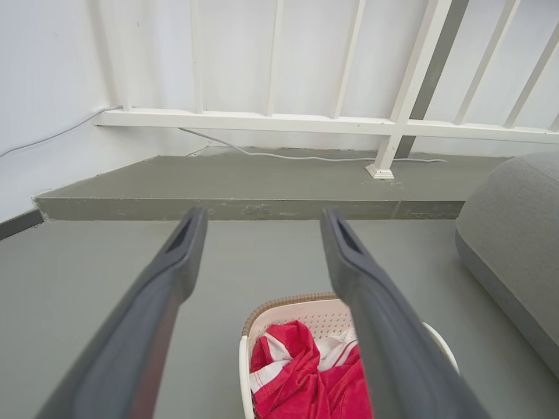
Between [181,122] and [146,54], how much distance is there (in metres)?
0.215

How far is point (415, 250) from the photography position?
2.679 feet

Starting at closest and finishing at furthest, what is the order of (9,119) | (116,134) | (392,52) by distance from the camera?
(9,119)
(116,134)
(392,52)

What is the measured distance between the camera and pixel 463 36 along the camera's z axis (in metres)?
0.928

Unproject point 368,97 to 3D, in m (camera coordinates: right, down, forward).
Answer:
(0.324, -0.413, 1.054)

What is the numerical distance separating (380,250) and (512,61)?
758 millimetres

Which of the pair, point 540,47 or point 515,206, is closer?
point 515,206

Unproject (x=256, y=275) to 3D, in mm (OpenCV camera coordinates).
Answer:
(-55, 157, 680)

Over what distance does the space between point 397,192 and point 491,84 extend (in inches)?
19.33

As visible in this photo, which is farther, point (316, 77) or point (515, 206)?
point (316, 77)

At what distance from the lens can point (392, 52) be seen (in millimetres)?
963

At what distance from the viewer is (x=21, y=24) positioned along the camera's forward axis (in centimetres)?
49.2

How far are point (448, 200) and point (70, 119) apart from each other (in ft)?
3.586

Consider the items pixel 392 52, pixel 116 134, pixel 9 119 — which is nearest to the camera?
pixel 9 119

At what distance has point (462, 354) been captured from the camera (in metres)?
0.590

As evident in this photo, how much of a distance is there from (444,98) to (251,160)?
73.9cm

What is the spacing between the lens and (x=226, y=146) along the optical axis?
1030mm

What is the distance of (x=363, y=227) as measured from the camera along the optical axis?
0.869m

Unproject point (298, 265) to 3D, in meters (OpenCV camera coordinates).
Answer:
(0.046, 0.138, 0.724)

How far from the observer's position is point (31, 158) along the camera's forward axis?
624 mm

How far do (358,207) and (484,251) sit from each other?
1.040 feet

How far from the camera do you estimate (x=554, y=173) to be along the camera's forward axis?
55.2 cm

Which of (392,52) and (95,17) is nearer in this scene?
(95,17)
